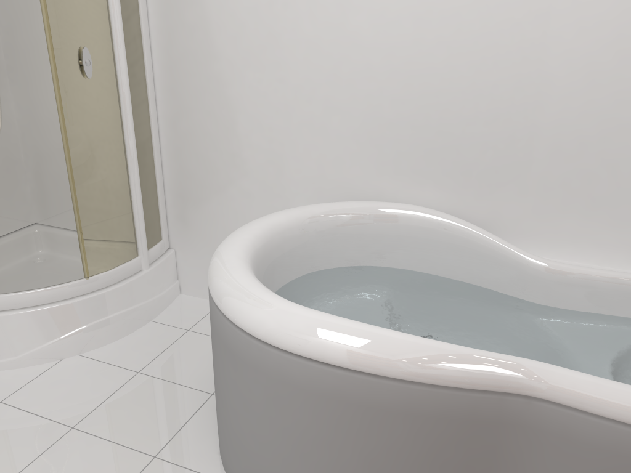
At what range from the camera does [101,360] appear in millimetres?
2178

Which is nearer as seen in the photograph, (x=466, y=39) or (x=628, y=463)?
(x=628, y=463)

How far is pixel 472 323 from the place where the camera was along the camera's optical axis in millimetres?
1634

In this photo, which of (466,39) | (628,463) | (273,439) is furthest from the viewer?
(466,39)

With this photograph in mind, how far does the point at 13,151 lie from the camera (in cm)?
273

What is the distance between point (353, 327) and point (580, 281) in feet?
2.91

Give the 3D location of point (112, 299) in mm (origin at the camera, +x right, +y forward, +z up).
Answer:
(-837, 2253, -260)

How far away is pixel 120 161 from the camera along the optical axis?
219cm

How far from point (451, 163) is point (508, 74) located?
1.16 ft

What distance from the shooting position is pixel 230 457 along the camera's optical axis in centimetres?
156

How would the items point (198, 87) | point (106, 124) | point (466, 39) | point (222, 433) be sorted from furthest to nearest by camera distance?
point (198, 87)
point (106, 124)
point (466, 39)
point (222, 433)

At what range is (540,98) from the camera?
5.90 feet

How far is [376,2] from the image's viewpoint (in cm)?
189

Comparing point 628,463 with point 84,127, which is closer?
point 628,463

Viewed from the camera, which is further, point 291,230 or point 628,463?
point 291,230

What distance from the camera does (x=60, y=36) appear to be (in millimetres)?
1864

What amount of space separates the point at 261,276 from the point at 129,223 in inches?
35.0

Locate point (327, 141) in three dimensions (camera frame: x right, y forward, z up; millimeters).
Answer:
(47, 2133, 372)

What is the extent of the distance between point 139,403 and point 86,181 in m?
0.85

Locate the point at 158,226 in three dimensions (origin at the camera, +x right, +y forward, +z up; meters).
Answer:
(-0.72, 2.50, 0.05)

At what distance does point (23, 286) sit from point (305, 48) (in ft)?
5.52

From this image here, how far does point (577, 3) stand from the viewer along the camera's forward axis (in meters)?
1.67

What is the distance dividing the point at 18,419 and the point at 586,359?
1.81 metres
